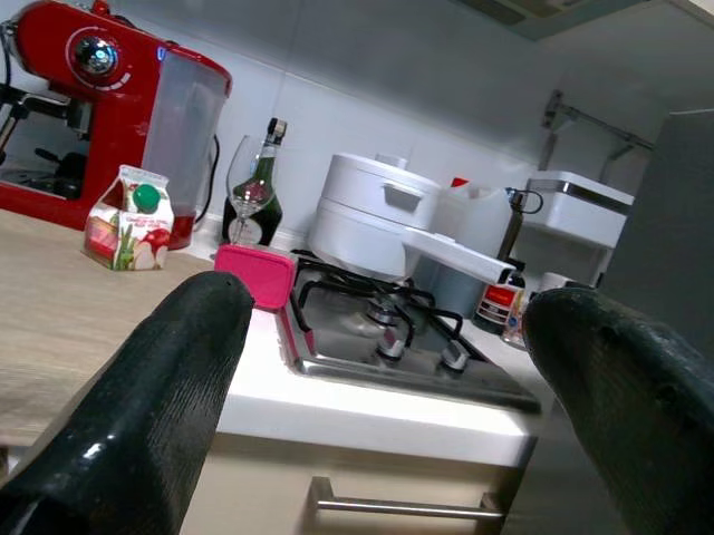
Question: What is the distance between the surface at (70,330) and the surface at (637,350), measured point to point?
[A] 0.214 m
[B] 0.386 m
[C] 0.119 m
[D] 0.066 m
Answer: B

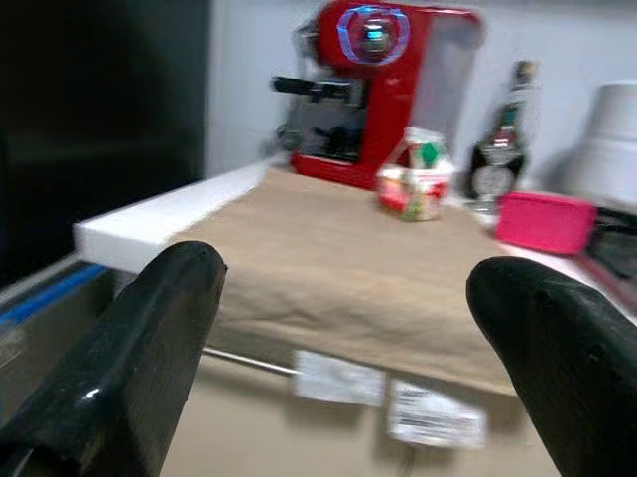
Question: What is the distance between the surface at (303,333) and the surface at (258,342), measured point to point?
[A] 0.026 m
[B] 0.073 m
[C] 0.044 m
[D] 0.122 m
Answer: C

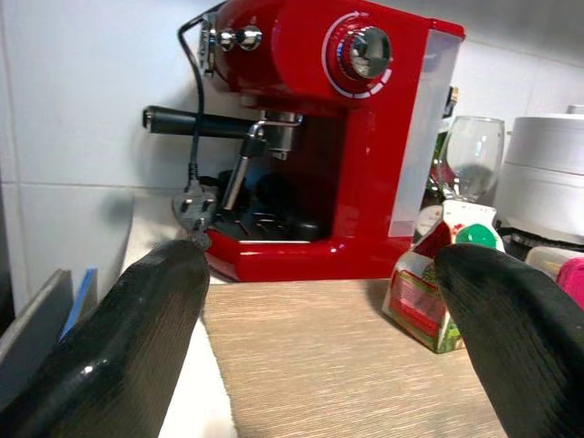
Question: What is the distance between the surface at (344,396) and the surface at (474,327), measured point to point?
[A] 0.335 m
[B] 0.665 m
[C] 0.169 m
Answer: C

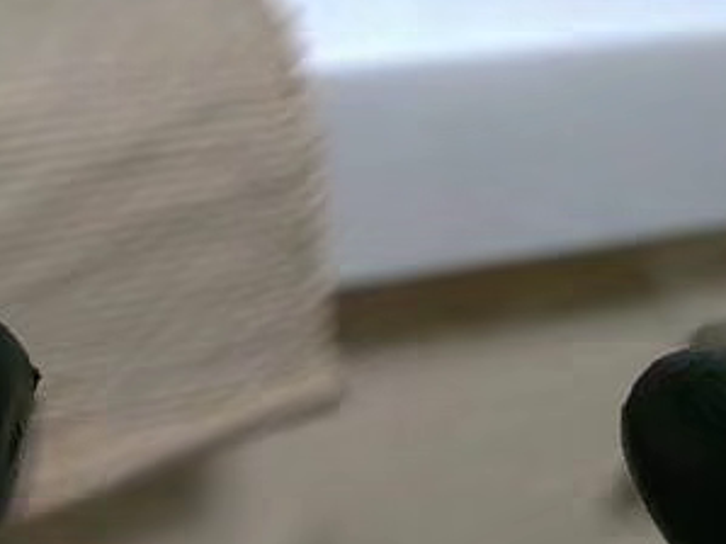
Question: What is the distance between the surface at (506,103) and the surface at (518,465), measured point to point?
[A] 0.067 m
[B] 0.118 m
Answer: B

